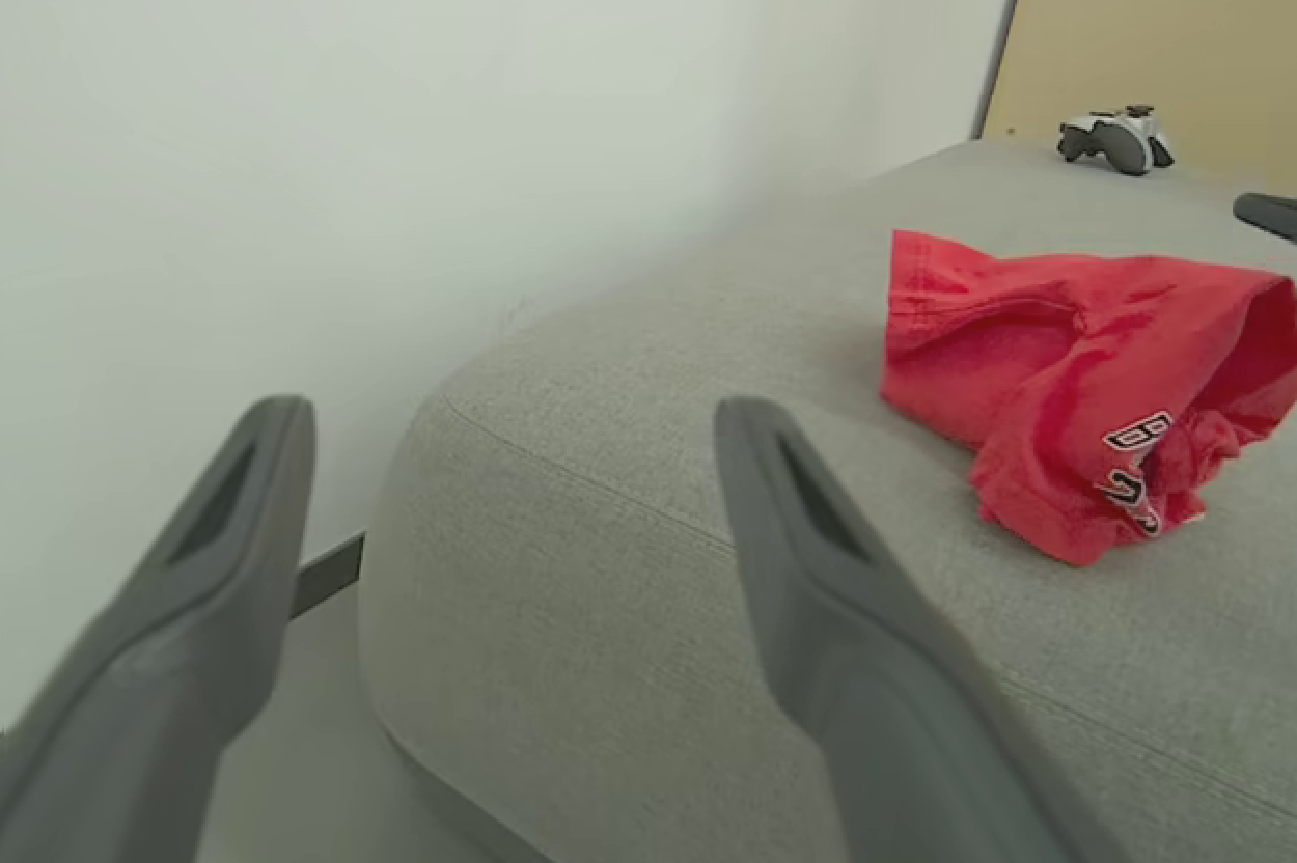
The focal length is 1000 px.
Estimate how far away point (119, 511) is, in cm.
72.3
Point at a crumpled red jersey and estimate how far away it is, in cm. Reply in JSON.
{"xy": [1086, 382], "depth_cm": 42.9}
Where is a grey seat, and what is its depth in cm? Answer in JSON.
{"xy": [619, 673], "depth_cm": 48.9}
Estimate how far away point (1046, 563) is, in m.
0.43
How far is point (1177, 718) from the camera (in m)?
0.38
